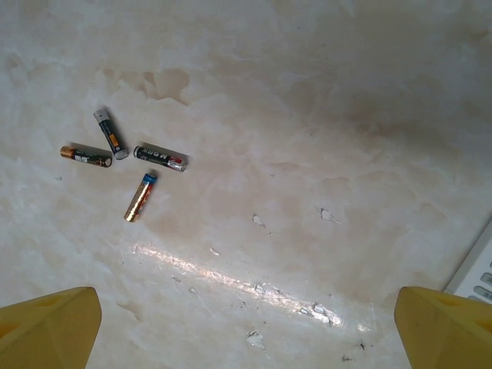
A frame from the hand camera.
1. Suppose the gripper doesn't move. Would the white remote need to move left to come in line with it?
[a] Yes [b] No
a
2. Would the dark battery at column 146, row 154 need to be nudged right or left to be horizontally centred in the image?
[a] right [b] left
a
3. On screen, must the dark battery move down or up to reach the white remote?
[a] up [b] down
b
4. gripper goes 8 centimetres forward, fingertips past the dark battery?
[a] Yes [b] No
b
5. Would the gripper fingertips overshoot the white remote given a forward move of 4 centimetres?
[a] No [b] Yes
a
